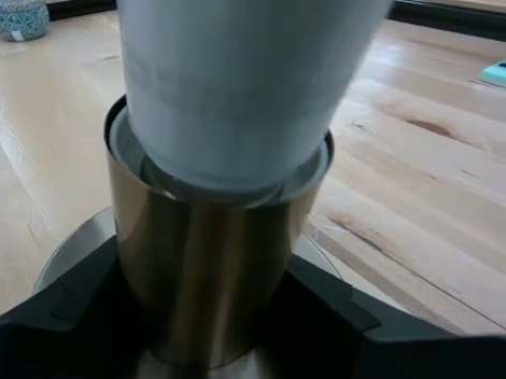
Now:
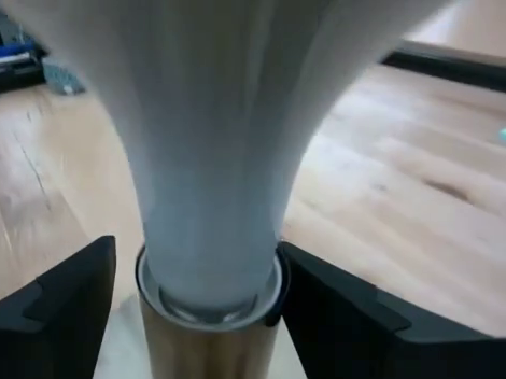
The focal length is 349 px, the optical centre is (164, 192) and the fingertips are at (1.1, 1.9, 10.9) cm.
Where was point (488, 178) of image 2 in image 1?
[471, 115]
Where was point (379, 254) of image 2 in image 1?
[356, 193]
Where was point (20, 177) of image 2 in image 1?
out of view
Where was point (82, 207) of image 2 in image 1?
[21, 155]
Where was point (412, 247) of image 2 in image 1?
[393, 184]
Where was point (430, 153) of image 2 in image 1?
[411, 93]
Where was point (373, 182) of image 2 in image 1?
[349, 122]
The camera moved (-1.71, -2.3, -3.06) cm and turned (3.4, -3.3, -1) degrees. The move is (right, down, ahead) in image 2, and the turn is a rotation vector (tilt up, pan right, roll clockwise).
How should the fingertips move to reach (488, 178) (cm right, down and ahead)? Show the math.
In image 1: (471, 115)
Lens distortion: small
Without the rotation = (471, 115) rotated by (-3.4, 3.3, 1) degrees = (506, 139)
Disparity in y = 139 - 178 = -39 px
Pixels from centre = 139 - 192 = -53 px
Depth = (focal length * move down - pixels from centre * move ahead) / disparity = (349 * (-2.3) - (-53) * (-3.06)) / (-39) = (-802.7 - 162.18) / (-39) = -964.88 / (-39) = 24.7 cm
Right of the camera ~ 23.2 cm
Down from the camera ~ -1.0 cm
From the fingertips = (right, down, depth) - fingertips = (23.2, -1.0, 24.7) - (1.1, 1.9, 10.9) = (22.1, -2.9, 13.8) cm
Would the fingertips close on that exact spot? no
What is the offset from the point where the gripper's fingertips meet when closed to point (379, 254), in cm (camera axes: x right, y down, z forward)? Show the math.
In image 1: (356, 193)
Lens distortion: small
Without the rotation = (356, 193) rotated by (-3.4, 3.3, 1) degrees = (383, 218)
Disparity in y = 218 - 254 = -36 px
Pixels from centre = 218 - 192 = 26 px
Depth = (focal length * move down - pixels from centre * move ahead) / disparity = (349 * (-2.3) - 26 * (-3.06)) / (-36) = (-802.7 - (-79.56)) / (-36) = -723.14 / (-36) = 20.1 cm
Right of the camera = (x - centre x) * depth / focal length = (379 - 164) * 20.1 / 349 = 12.4 cm
Down from the camera = (y - centre y) * depth / focal length = (254 - 192) * 20.1 / 349 = 3.6 cm
From the fingertips = (right, down, depth) - fingertips = (12.4, 3.6, 20.1) - (1.1, 1.9, 10.9) = (11.3, 1.7, 9.2) cm
Would the fingertips close on that exact spot? no
